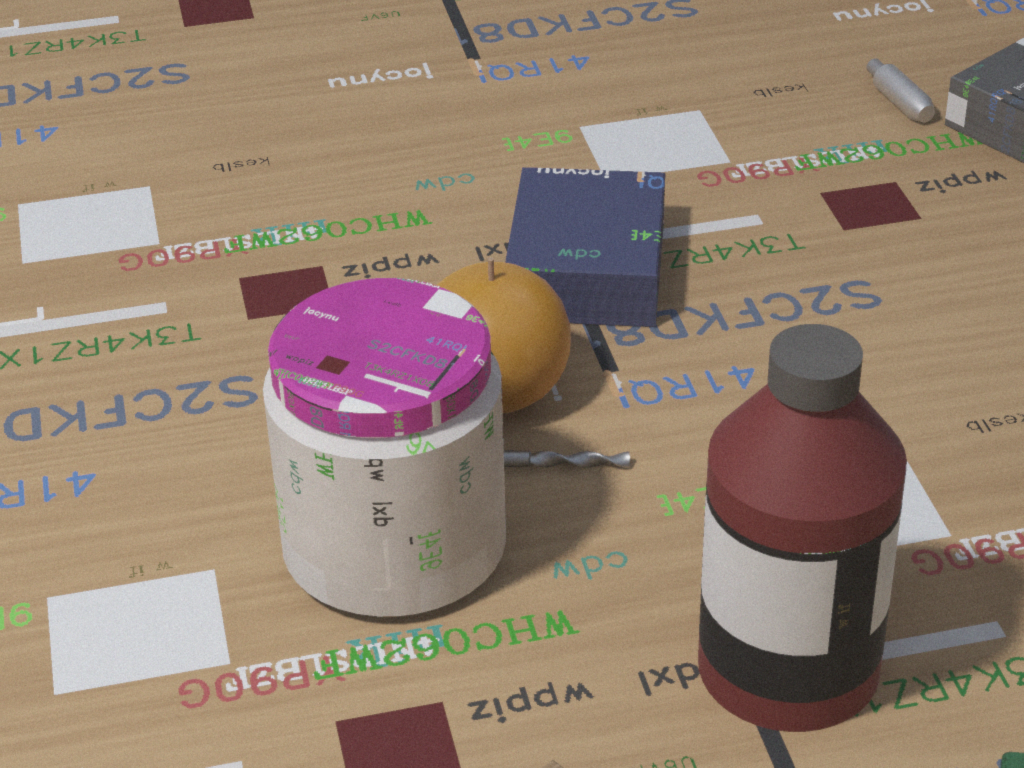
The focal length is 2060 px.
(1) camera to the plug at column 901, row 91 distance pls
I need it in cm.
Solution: 105.2
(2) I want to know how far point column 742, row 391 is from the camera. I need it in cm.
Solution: 88.2
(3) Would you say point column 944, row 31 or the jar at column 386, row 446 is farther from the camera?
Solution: point column 944, row 31
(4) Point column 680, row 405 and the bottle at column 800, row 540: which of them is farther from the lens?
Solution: point column 680, row 405
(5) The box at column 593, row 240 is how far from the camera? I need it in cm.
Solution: 92.2
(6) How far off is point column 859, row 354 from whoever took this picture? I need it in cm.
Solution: 66.4
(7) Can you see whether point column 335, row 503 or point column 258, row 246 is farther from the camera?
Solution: point column 258, row 246
